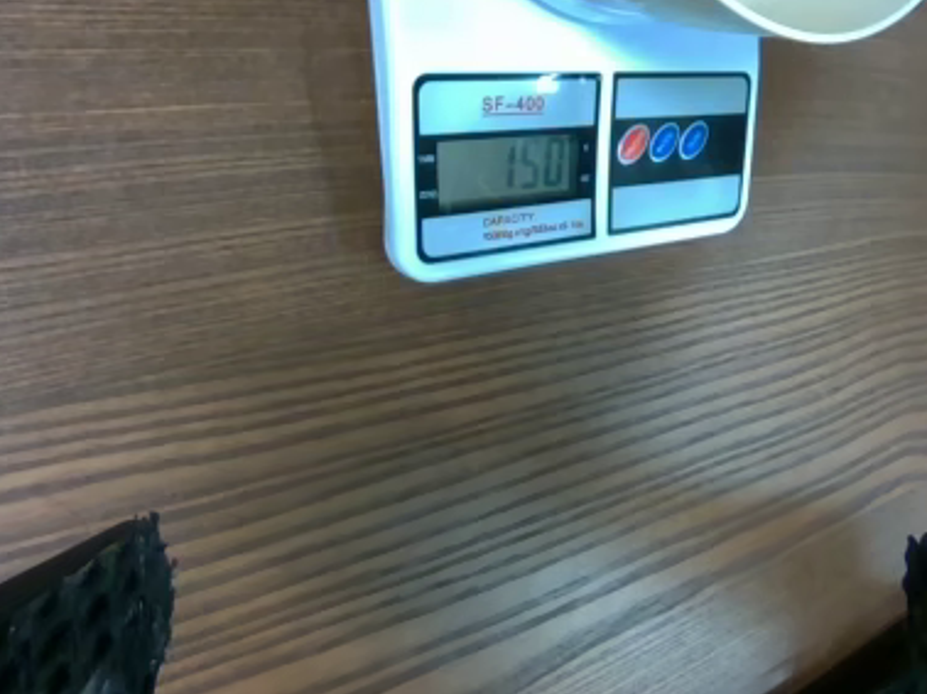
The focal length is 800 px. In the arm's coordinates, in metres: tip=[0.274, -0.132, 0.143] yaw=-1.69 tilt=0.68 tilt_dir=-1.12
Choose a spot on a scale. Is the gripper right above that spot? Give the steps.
Scale: pixel (570, 106)
Spot straight below the gripper: (244, 354)
Error right in the image ≈ 0.097 m
Error up in the image ≈ 0.073 m
Image right, in the arm's axes = (cos(yaw), sin(yaw)) = (cos(-1.69), sin(-1.69)) = (-0.119, -0.993)
Image up, in the arm's axes = (-sin(yaw), cos(yaw)) = (0.993, -0.119)
Move = error right * image right + error up * image up = 0.097 * (-0.119, -0.993) + 0.073 * (0.993, -0.119) = (0.061, -0.105) m
Target = tip + move = (0.274, -0.132) + (0.061, -0.105) = (0.335, -0.237) m
Distance to move = sqrt(0.061^2 + (-0.105)^2) = 0.121 m
Lined up (within 0.02 m)? 0.121 >= 0.02, so no
